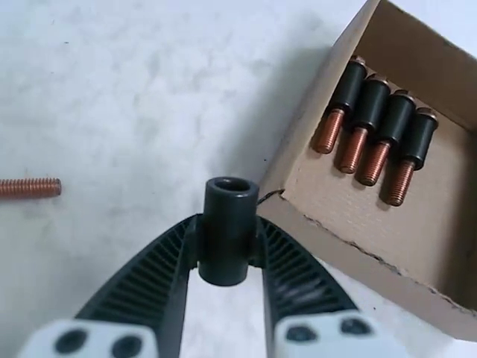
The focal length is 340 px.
narrower than 2 inches, the black sleeve? Answer in JSON.
=> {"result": true}
If you measured the black sleeve with a tape, what would you get along its longest side? Use inches. Answer in JSON.
=> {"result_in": 1.6}
Camera distance of the black sleeve? Use inches. Answer in JSON.
=> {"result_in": 4.9}
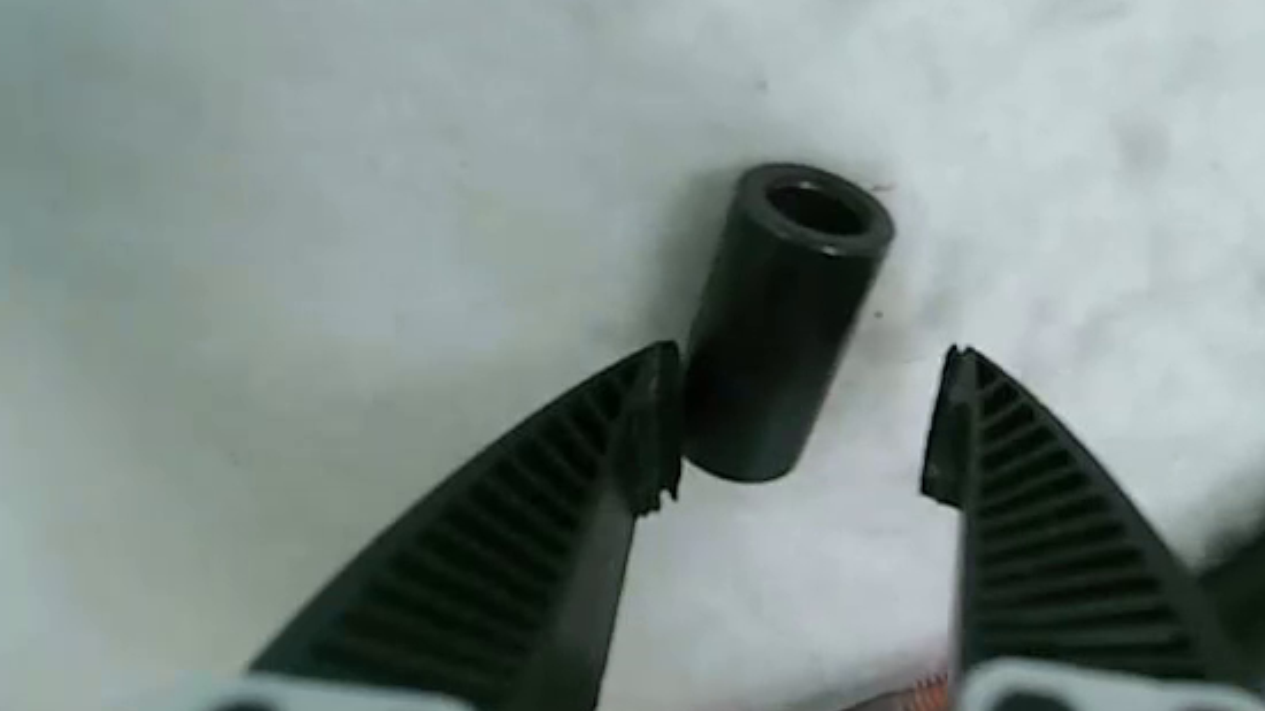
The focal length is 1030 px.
Camera distance of the black sleeve? Use inches. Answer in JSON.
=> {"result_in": 4.9}
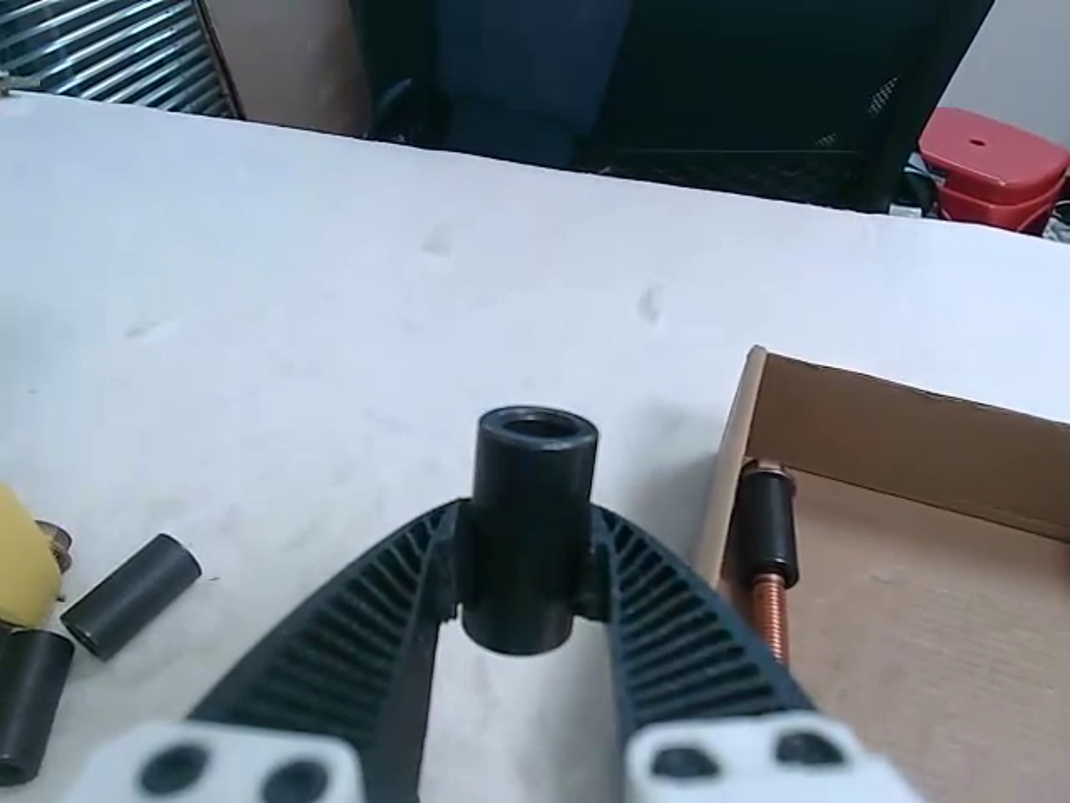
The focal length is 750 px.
Camera distance of the box? Use inches. Answer in JSON.
=> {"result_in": 9.9}
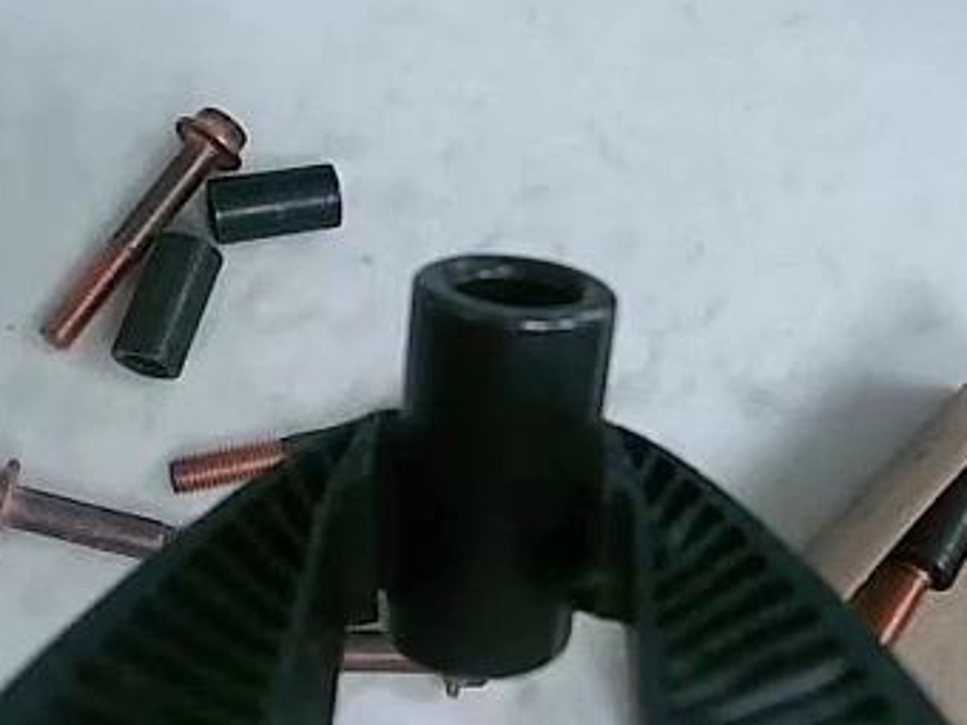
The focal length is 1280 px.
Camera distance of the black sleeve? Use inches. Answer in JSON.
=> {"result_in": 4.7}
